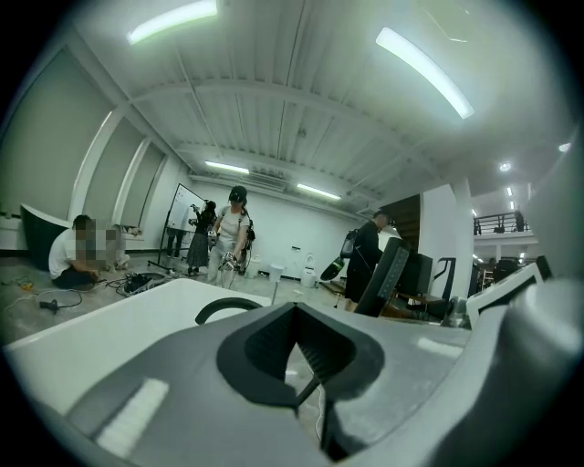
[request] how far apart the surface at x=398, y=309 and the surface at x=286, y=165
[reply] 11.9 feet
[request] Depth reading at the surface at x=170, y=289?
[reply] 2.3 feet
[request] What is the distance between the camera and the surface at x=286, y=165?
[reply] 9.2 feet
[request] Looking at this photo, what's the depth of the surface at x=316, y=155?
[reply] 8.0 feet
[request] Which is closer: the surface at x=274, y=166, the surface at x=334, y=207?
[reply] the surface at x=274, y=166
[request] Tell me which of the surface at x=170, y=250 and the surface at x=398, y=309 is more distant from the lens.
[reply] the surface at x=170, y=250
